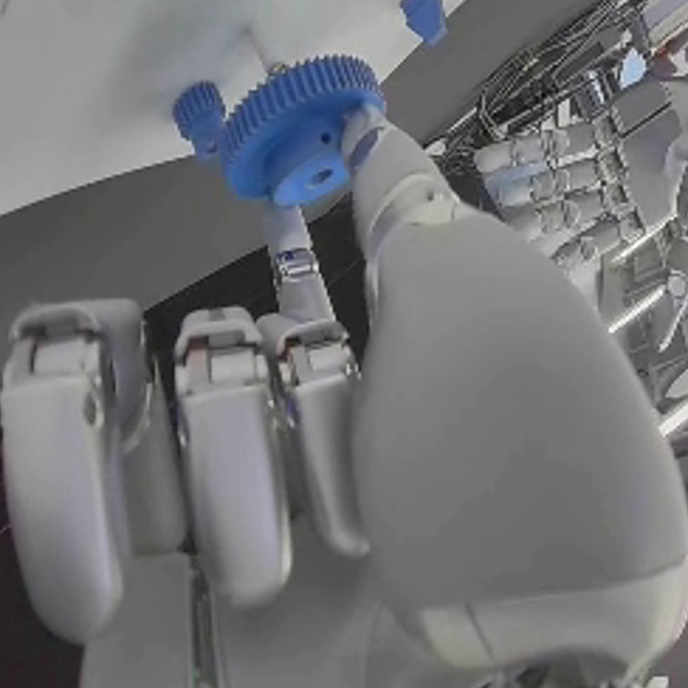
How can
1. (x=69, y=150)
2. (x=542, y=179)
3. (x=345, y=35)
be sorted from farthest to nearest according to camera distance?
(x=542, y=179), (x=345, y=35), (x=69, y=150)

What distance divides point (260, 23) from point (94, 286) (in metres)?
0.201

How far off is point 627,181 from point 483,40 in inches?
7.04

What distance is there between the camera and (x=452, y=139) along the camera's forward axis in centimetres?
69.6

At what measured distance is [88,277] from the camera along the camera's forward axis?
22.6 cm

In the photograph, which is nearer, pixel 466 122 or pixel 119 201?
pixel 119 201

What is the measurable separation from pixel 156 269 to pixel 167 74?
0.718ft

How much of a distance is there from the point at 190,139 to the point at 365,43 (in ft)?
0.354

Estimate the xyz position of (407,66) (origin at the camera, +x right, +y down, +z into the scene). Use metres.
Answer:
(0.045, -0.168, 0.253)

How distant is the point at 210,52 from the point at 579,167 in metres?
0.240

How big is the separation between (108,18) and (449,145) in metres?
0.757

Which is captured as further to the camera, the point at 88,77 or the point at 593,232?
the point at 593,232

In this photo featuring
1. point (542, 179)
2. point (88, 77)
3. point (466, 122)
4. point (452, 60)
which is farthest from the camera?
point (466, 122)

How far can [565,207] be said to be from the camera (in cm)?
23.0

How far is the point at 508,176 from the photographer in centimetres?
23.3

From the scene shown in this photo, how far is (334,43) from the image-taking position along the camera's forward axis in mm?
166

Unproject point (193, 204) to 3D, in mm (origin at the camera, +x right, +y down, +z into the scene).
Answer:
(-105, -73, 244)

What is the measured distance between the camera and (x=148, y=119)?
0.440ft

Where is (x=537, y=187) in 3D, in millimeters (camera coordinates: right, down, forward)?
(134, -85, 231)

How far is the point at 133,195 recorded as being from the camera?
18.1 centimetres

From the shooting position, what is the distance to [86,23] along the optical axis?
78mm

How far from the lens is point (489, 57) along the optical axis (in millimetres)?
353

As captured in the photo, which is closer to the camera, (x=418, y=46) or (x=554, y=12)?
(x=418, y=46)
